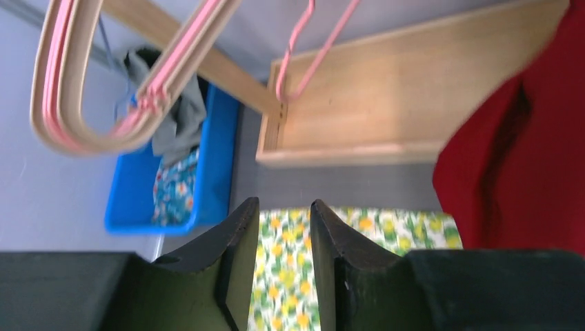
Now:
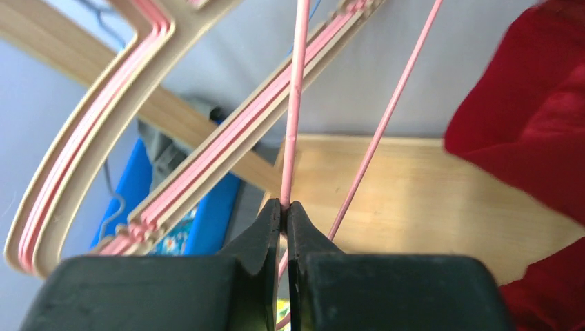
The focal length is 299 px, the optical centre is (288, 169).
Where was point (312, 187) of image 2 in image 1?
[307, 105]
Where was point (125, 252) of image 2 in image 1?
[136, 124]
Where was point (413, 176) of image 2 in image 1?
[400, 69]
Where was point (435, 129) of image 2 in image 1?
[416, 14]
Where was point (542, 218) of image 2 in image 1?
hidden
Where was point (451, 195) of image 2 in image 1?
[438, 76]
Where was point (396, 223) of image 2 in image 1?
[391, 115]
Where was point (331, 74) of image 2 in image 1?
out of view
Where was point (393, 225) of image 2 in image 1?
[388, 117]
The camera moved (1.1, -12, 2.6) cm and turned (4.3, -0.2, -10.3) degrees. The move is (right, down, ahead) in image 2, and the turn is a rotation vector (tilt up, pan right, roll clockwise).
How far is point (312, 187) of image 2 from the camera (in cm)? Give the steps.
In image 1: (307, 105)
Lens distortion: small
With the camera's turn undone = (307, 105) rotated by (-4.3, 0.2, 10.3) degrees = (317, 132)
Parallax in y = 132 - 187 = -55 px
Pixels from centre = 132 - 169 = -37 px
Depth = (focal length * move down - pixels from centre * move ahead) / parallax = (299 * (-12) - (-37) * 2.6) / (-55) = (-3588 - (-96.2)) / (-55) = -3491.8 / (-55) = 63.5 cm
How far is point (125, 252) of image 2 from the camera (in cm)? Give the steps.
In image 1: (136, 124)
Lens distortion: small
With the camera's turn undone = (136, 124) rotated by (-4.3, 0.2, 10.3) degrees = (147, 121)
Parallax in y = 121 - 252 = -131 px
Pixels from centre = 121 - 169 = -48 px
Depth = (focal length * move down - pixels from centre * move ahead) / parallax = (299 * (-12) - (-48) * 2.6) / (-131) = (-3588 - (-124.8)) / (-131) = -3463.2 / (-131) = 26.4 cm
